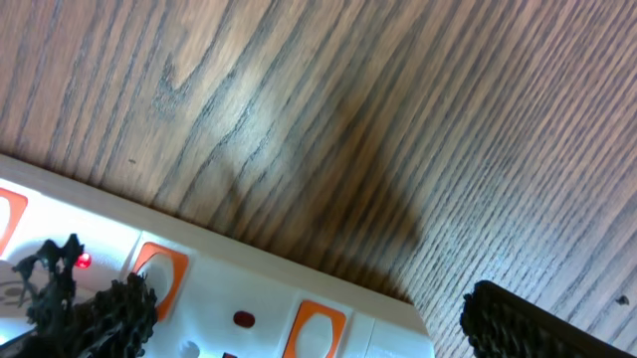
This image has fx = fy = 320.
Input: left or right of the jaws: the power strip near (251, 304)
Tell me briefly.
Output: Looks like left.
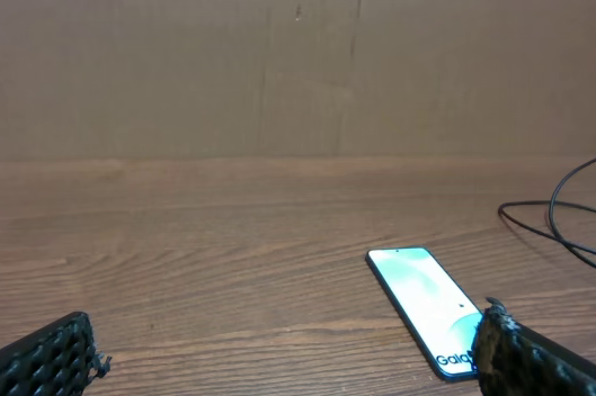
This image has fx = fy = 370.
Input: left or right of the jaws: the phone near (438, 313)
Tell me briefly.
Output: Looks like right.
